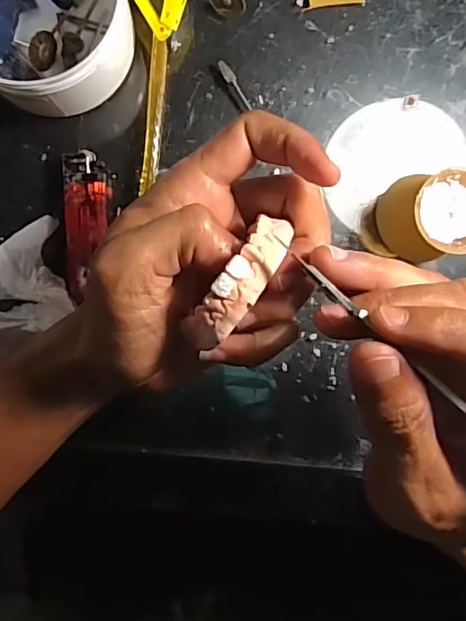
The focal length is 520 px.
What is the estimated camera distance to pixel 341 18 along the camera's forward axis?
0.968 feet

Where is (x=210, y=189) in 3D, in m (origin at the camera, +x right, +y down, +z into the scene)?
(-0.010, -0.051, 0.204)

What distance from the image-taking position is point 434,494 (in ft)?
0.614

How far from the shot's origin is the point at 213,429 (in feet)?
1.032

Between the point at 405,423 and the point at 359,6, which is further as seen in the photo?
the point at 359,6

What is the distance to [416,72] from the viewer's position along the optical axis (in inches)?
11.86

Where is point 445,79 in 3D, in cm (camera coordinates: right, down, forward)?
(12.7, -14.1, 30.3)

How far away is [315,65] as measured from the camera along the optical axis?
0.974ft

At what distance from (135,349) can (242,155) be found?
0.087 m

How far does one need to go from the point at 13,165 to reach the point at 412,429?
252mm

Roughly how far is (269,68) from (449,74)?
10.8 centimetres

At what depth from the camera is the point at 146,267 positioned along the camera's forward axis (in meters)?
0.183

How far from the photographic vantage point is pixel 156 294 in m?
0.189

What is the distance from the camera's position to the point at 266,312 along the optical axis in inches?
8.25

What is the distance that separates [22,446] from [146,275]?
11.8cm

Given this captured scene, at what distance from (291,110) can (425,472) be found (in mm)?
210

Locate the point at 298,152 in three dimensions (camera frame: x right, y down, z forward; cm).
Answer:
(2.4, -6.1, 19.0)

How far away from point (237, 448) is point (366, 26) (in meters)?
0.264

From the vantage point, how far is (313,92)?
298 millimetres

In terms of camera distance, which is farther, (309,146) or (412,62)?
(412,62)
